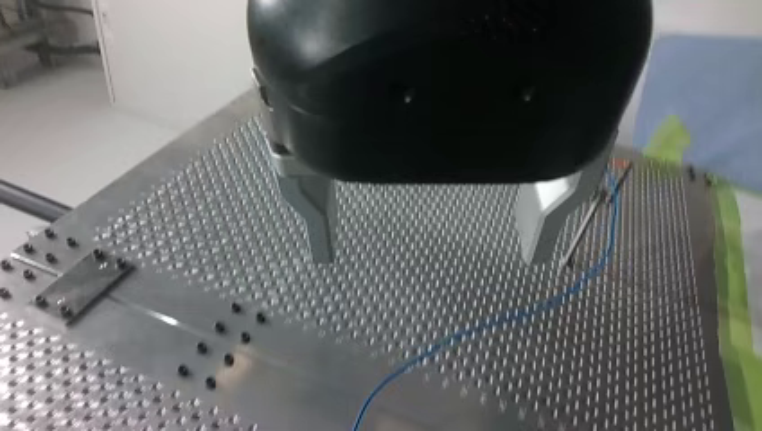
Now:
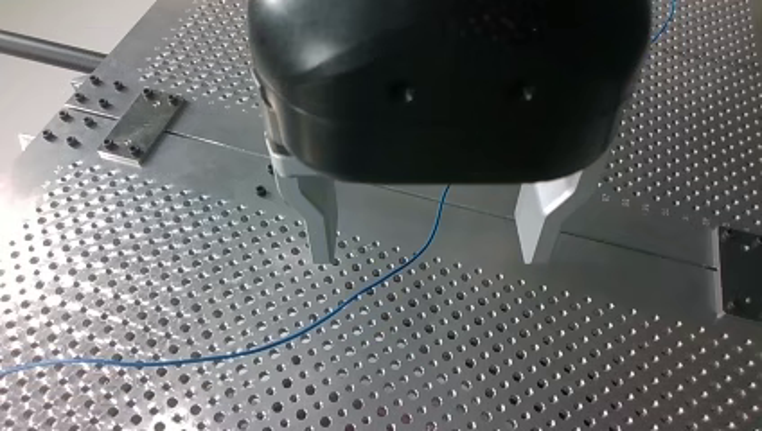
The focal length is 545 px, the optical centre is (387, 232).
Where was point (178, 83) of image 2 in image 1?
[132, 247]
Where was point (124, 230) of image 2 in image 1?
[25, 398]
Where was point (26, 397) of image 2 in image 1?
out of view
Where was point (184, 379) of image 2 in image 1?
out of view
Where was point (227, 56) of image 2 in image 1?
[188, 227]
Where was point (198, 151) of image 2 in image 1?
[130, 319]
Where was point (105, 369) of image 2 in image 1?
out of view
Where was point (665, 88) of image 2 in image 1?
[606, 313]
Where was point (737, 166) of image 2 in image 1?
[674, 403]
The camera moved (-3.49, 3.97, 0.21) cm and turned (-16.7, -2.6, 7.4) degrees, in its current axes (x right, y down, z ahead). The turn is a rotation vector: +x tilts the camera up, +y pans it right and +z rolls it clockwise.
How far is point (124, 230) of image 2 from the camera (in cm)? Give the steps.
Match in image 1: (25, 398)
Lens distortion: small
Without the rotation = (25, 398) rotated by (16.7, 2.6, -7.4) degrees = (90, 272)
Shift in y = 272 − 230 = 42 px
Pixels from centre = 272 − 232 = 40 px
Depth = (focal length × move down − pixels from centre × move ahead) / shift = (545 × 3.97 − 40 × 0.21) / 42 = (2163.65 − 8.4) / 42 = 2155.25 / 42 = 51.3 cm
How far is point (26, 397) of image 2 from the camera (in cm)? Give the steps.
Match in image 1: out of view, so can't triangulate
Estimated depth ≈ 43.1 cm
